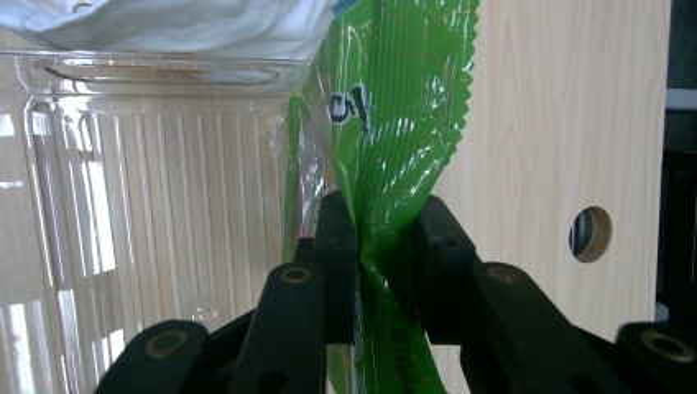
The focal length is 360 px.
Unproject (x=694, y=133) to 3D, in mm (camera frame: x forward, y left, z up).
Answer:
(1200, -1169, 212)

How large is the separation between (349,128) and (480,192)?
0.218 metres

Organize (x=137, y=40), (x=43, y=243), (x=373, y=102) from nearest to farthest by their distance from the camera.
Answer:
1. (x=373, y=102)
2. (x=137, y=40)
3. (x=43, y=243)

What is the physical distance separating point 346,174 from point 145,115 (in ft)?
0.547

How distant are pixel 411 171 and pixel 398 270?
0.90 inches

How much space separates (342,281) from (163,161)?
0.168m

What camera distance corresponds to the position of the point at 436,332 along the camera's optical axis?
0.242 feet

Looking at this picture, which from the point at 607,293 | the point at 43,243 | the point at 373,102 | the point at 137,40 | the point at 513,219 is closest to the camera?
the point at 373,102

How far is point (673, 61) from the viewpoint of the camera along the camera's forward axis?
1.144m

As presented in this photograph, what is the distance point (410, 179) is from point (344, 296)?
0.087 feet

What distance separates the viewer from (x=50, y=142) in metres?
0.181

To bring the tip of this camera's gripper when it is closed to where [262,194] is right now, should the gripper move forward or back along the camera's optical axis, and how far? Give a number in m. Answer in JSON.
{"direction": "forward", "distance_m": 0.104}

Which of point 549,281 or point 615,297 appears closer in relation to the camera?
point 549,281

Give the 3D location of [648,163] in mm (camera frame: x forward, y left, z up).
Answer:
(317, -269, 30)

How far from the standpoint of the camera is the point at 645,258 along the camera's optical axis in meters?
0.329

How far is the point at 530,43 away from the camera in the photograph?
26.3 cm

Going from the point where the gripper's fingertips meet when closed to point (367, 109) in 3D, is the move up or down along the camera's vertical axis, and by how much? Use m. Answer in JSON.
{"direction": "up", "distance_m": 0.023}

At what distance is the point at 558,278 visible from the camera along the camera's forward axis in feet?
0.979

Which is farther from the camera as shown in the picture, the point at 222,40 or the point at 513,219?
the point at 513,219

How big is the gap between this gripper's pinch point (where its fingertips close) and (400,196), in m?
0.039

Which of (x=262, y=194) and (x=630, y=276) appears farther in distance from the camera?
(x=630, y=276)

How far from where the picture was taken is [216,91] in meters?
0.202

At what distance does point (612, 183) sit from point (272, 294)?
13.54 inches

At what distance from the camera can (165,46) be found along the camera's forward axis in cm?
12.6

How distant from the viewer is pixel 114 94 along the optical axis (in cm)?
18.7

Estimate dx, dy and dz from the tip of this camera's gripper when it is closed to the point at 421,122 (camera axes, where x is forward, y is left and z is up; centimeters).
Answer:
(-4.4, -0.5, 2.1)

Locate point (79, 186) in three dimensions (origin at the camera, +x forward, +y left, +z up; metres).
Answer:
(0.187, 0.142, 0.005)
